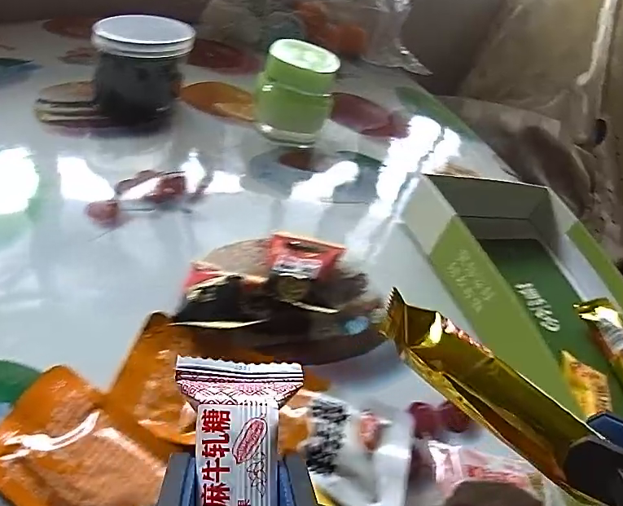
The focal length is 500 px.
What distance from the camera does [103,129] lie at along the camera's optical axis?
12.23 inches

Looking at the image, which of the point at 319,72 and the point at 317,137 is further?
the point at 317,137

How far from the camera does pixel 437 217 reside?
0.969ft

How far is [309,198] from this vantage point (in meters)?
0.317

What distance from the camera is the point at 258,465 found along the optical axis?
106mm

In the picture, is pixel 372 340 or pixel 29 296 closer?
pixel 29 296

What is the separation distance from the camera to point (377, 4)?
0.471m

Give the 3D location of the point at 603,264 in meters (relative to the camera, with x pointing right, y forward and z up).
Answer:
(0.224, 0.336, 0.001)

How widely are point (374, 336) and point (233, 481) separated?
0.497ft

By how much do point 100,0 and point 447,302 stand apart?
495 millimetres

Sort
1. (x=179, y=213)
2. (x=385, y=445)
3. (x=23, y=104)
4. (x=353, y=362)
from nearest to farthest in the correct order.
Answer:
(x=385, y=445), (x=353, y=362), (x=179, y=213), (x=23, y=104)

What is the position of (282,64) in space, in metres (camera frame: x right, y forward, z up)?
(-0.016, 0.328, 0.130)

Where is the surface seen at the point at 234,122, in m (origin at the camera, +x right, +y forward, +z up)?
(-0.054, 0.363, 0.098)

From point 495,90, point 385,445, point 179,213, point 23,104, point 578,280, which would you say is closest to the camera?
point 385,445

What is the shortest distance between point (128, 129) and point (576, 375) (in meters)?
0.319

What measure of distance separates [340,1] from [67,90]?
0.950 feet

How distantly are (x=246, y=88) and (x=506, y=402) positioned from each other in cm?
34.5

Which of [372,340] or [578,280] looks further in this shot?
[578,280]

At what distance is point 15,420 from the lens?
15.1cm

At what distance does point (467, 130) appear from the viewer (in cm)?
51.0

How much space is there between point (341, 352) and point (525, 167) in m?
0.585

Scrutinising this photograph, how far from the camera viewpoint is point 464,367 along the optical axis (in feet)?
0.545

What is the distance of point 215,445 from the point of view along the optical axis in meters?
0.108
